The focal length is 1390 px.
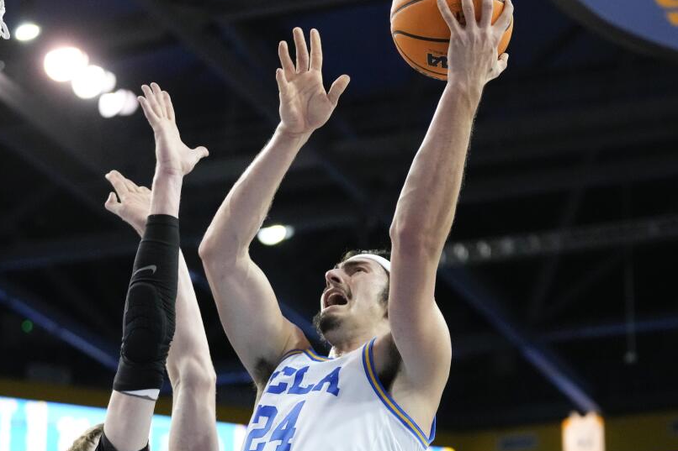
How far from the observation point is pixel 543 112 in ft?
36.1

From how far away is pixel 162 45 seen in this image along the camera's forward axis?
1063cm

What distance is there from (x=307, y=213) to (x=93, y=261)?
3.32 m

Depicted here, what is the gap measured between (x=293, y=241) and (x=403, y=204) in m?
10.2

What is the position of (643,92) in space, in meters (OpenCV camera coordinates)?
(2.36, -1.03, 10.89)

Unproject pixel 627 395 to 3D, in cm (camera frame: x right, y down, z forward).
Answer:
(323, 192, 1565)

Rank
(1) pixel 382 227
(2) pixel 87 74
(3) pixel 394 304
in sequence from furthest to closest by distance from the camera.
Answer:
(1) pixel 382 227 → (2) pixel 87 74 → (3) pixel 394 304

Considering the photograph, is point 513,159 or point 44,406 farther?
point 44,406

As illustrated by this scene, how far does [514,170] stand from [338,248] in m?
2.04

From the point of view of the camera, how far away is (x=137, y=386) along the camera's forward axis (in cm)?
373

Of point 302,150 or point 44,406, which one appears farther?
point 44,406

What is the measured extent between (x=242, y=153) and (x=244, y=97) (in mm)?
826

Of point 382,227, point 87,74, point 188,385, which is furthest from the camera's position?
point 382,227

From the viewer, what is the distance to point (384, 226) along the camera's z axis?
1177cm

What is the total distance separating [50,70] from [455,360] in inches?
314

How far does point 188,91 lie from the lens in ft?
37.5

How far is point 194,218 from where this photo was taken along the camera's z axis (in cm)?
1180

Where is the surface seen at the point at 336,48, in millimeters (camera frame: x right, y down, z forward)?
(-24, -1376, 10847)

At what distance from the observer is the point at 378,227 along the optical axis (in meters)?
12.1

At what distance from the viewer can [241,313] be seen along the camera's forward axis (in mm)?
4172

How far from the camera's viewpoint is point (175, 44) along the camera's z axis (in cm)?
1060

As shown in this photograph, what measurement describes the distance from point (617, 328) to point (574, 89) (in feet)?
12.3

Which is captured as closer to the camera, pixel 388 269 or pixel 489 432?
pixel 388 269
